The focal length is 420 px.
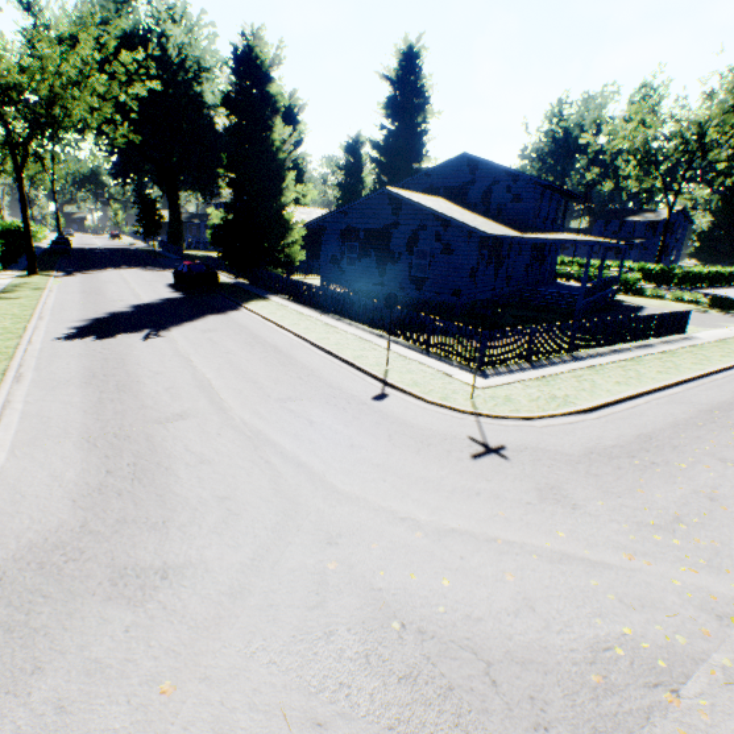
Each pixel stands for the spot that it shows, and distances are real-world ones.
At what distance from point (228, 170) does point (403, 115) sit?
28.1 metres

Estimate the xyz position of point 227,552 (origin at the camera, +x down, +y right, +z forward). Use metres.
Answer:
(2.37, -1.80, 5.44)

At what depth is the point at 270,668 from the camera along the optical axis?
410 cm

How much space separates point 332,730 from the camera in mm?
3676

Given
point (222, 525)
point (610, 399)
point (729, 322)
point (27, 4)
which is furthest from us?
point (27, 4)

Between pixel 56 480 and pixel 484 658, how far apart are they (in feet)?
21.6

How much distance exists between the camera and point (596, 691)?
423 cm

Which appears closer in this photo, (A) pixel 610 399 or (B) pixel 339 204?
(A) pixel 610 399

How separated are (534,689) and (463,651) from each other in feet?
2.22

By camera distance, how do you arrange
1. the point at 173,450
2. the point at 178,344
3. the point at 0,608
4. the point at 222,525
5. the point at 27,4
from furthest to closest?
the point at 27,4, the point at 178,344, the point at 173,450, the point at 222,525, the point at 0,608

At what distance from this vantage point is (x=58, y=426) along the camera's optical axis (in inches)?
326

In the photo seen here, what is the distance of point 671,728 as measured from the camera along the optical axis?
3.99 meters

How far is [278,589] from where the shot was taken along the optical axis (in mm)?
4974

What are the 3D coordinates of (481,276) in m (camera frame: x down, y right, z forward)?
(-5.45, 6.73, 25.12)

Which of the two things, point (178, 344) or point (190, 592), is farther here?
point (178, 344)

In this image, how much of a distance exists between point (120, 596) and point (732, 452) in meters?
11.5

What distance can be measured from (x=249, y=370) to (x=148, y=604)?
809 centimetres

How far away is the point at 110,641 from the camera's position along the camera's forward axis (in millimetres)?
4195

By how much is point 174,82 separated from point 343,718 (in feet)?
191

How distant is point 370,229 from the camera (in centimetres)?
2527

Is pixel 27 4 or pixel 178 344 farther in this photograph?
pixel 27 4

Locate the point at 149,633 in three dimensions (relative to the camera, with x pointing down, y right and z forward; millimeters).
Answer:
(2700, -2224, 4317)

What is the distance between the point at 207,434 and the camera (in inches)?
331
